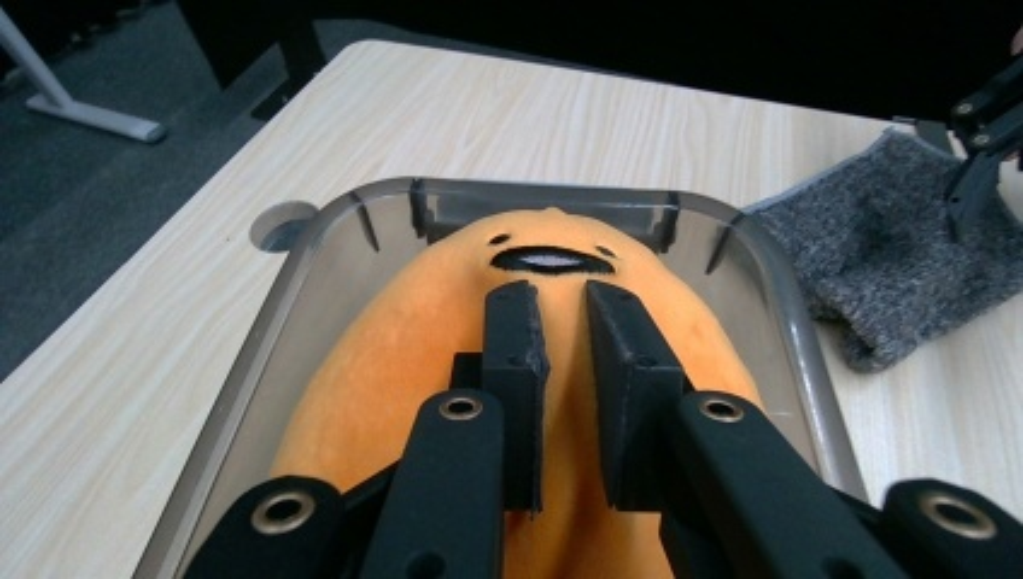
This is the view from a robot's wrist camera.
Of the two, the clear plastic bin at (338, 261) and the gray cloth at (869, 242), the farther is the gray cloth.
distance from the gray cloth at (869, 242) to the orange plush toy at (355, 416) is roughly 32.2 centimetres
